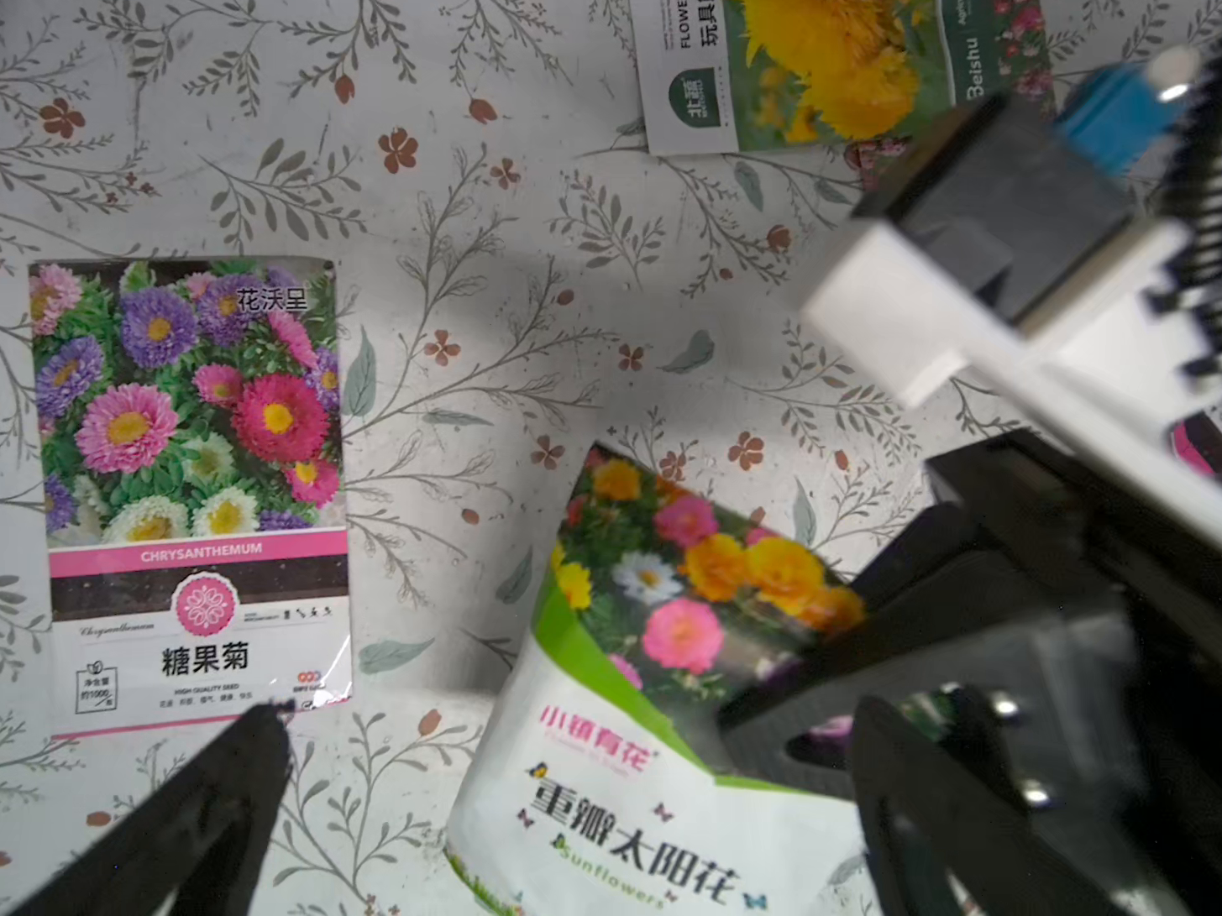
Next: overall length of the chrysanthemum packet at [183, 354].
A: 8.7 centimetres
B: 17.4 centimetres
B
